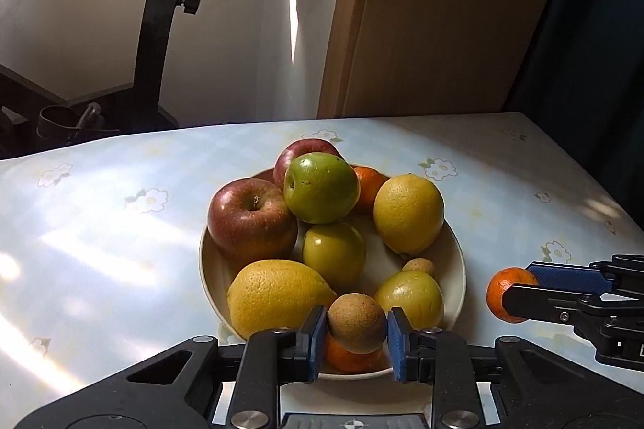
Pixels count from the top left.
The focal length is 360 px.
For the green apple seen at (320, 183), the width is 48 mm.
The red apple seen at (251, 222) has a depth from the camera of 217 mm.
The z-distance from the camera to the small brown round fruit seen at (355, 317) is 135 mm.
